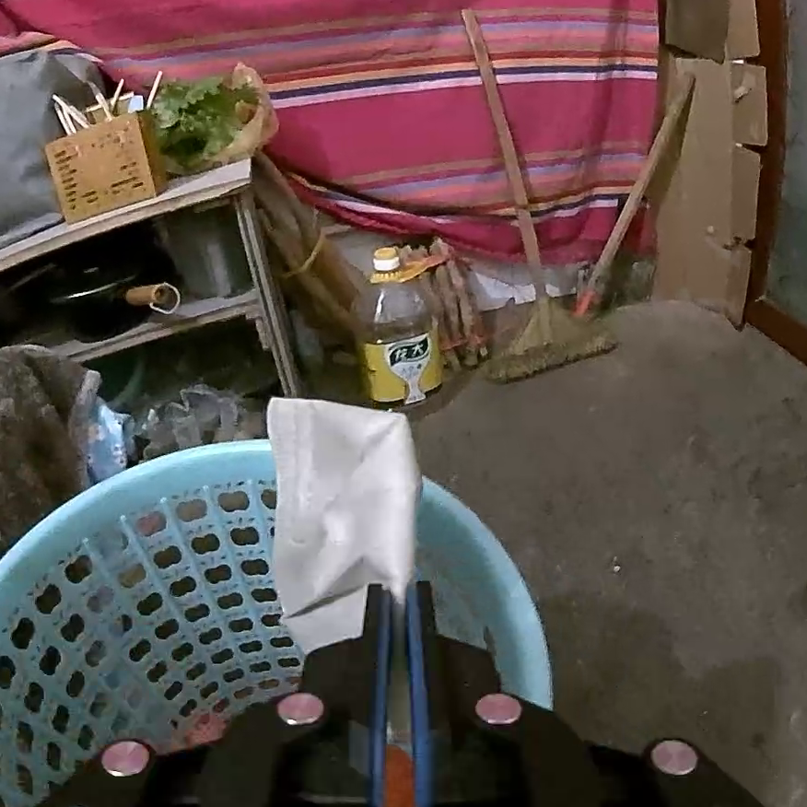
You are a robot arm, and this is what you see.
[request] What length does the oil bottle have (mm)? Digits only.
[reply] 300
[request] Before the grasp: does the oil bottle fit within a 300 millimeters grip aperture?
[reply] yes
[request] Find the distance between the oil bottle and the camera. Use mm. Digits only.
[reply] 1040
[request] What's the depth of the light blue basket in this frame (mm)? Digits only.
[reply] 285
